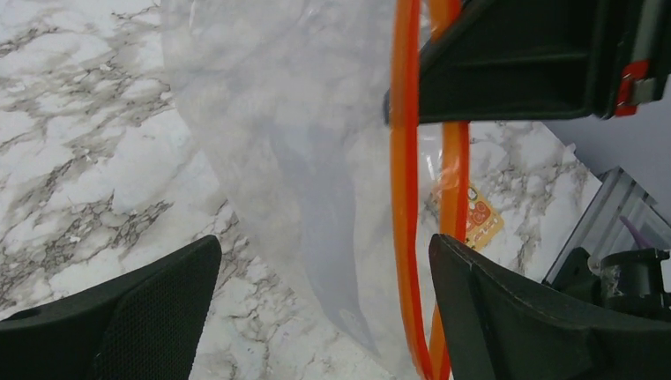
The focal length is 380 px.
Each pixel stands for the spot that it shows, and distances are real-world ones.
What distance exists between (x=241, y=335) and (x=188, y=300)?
0.28m

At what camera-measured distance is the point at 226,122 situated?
459mm

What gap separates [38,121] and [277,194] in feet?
0.84

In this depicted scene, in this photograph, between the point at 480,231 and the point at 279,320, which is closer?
the point at 279,320

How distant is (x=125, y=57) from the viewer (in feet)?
1.50

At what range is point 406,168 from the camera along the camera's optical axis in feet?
0.52

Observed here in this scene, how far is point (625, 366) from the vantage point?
5.0cm

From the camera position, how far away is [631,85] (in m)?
0.13

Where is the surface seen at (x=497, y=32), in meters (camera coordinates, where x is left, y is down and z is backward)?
(-0.063, -0.061, -0.146)

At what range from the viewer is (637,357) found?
0.05m

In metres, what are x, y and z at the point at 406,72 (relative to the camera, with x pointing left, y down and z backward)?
(-0.029, -0.047, -0.153)

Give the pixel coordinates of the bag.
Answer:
(274, 93)

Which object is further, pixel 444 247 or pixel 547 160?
pixel 547 160

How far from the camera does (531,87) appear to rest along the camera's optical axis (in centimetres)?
15.4

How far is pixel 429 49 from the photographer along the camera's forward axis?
0.16 m

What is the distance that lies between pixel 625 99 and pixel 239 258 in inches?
13.97

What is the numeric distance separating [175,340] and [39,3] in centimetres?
52.6

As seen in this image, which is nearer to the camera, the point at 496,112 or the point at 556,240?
the point at 496,112
